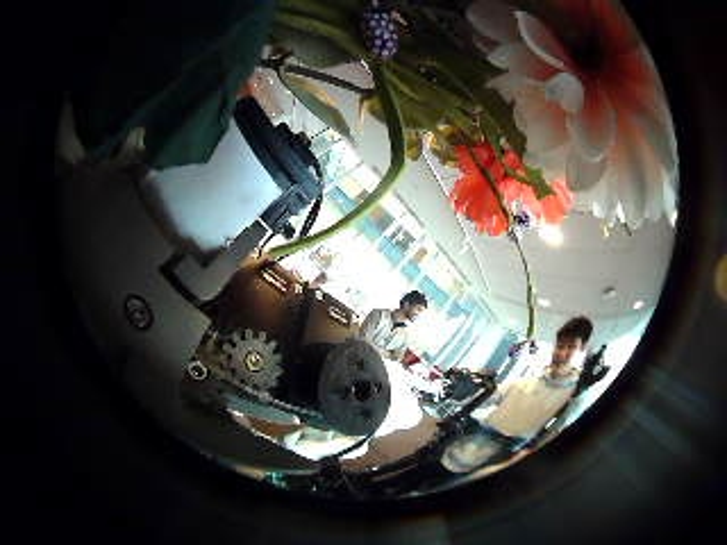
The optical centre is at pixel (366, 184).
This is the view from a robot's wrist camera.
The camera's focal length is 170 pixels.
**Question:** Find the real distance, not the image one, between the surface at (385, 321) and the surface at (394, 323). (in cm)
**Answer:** 12.0 cm.

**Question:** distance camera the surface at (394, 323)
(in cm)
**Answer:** 110.4 cm.

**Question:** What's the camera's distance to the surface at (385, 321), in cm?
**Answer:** 105.7 cm.

